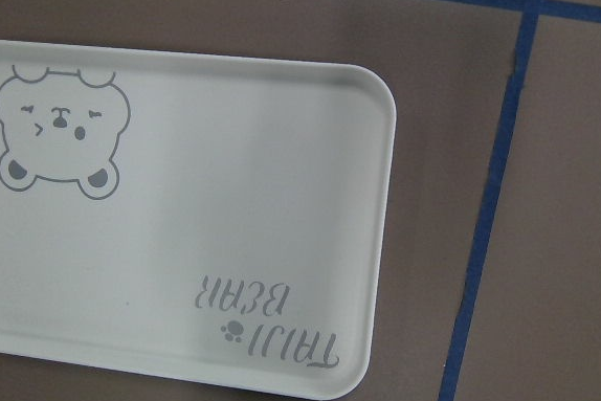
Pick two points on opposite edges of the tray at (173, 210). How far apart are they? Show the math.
Real span ≈ 22.4 cm
Opposite edges: (158, 375), (181, 54)
Apparent span = √((181 - 158)² + (375 - 54)²) = 322 px
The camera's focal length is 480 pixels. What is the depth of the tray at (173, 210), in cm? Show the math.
Distance from the camera = focal length × real span / apparent span = 480 × 22.4 / 322 = 33.4 cm
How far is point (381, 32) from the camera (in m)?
0.318
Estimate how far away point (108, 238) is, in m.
0.346
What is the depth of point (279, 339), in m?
0.337
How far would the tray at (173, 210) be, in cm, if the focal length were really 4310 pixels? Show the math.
Distance from the camera = focal length × real span / apparent span = 4310 × 22.4 / 322 = 299.8 cm
